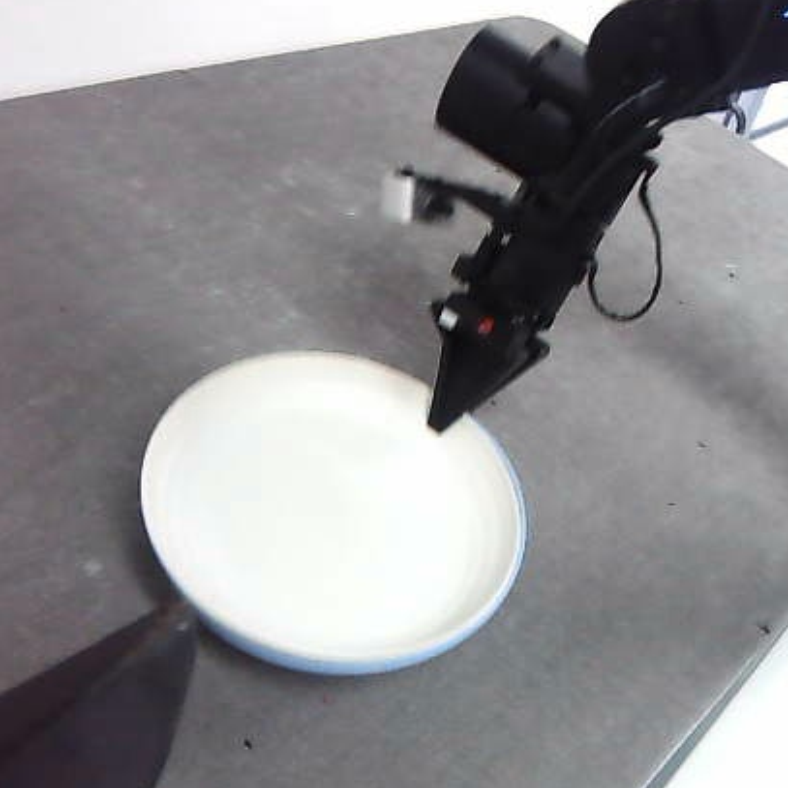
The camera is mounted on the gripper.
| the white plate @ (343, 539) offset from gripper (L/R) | Left by 11 centimeters |
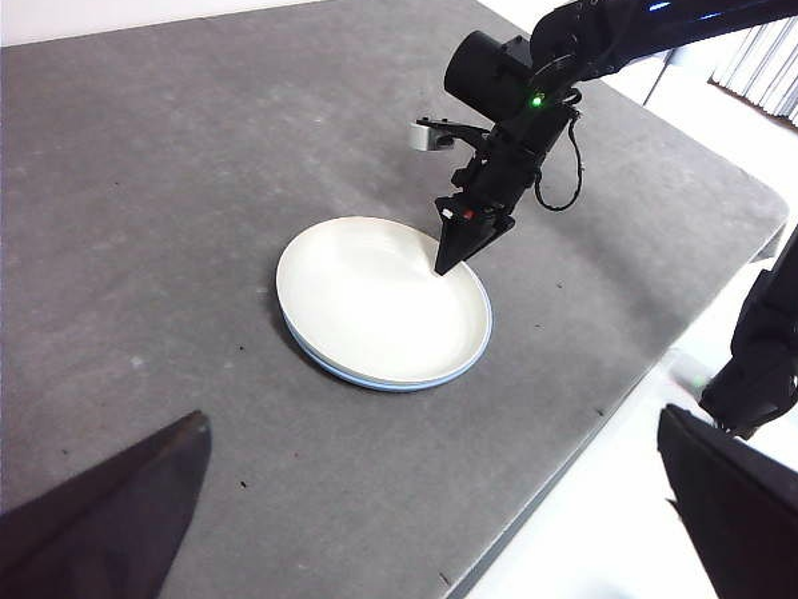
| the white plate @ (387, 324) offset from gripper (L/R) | Left by 5 centimeters |
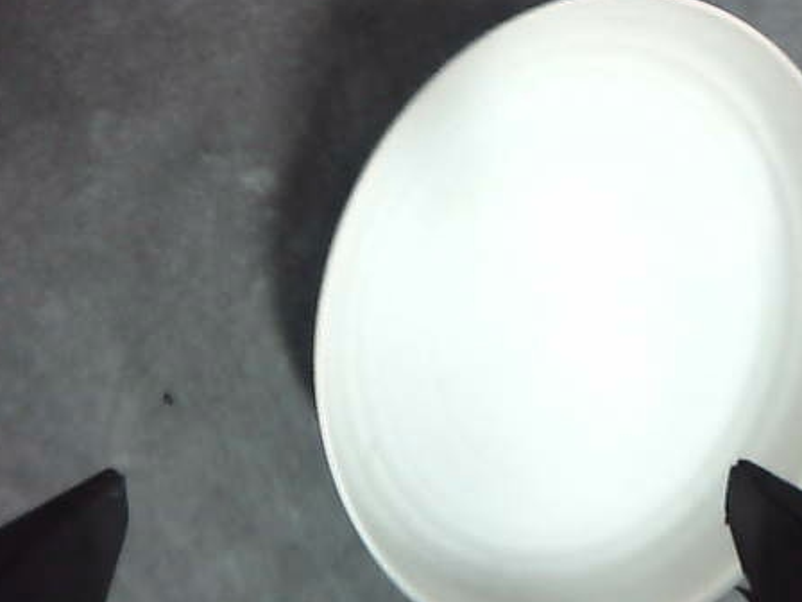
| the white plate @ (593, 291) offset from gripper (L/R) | Right by 5 centimeters |
